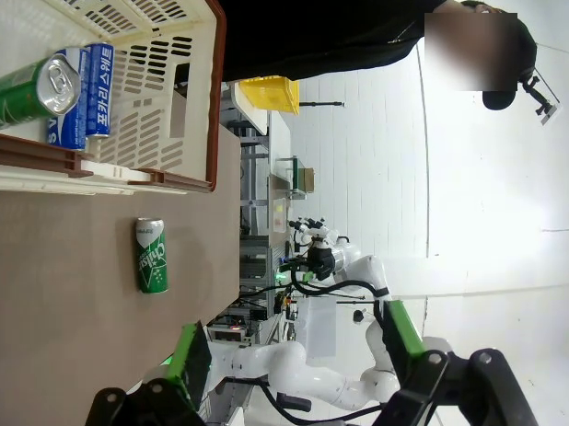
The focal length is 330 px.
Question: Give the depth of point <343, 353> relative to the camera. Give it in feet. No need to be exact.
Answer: 14ft.

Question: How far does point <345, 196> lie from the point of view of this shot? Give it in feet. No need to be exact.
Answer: 15ft.

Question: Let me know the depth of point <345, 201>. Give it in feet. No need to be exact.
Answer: 15ft.

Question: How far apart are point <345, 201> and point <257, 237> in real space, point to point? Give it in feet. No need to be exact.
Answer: 6ft.

